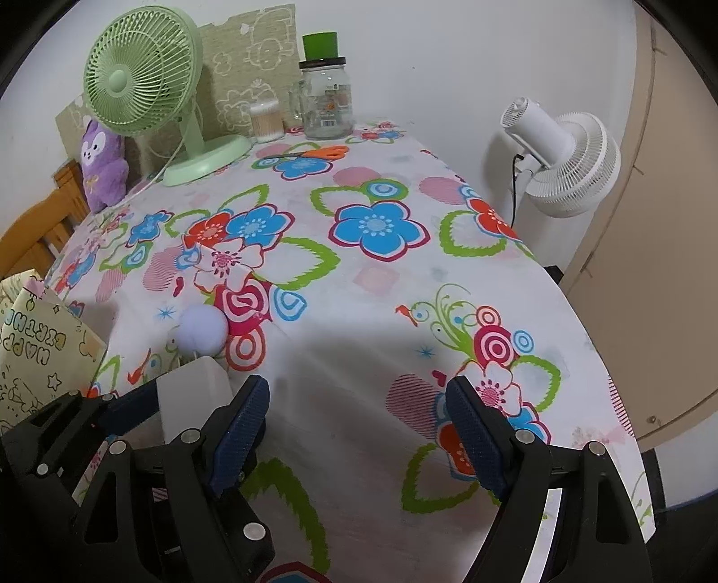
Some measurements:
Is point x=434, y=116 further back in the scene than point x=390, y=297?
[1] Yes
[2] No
1
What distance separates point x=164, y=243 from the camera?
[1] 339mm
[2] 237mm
2
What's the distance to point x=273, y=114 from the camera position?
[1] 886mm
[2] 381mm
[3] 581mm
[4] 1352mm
2
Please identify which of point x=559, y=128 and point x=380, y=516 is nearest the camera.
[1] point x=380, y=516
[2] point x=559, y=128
1
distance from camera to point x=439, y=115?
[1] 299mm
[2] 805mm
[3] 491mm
3
